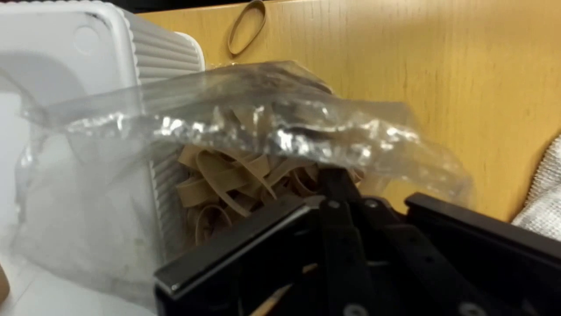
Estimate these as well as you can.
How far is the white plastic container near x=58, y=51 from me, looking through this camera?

About 16.5 cm.

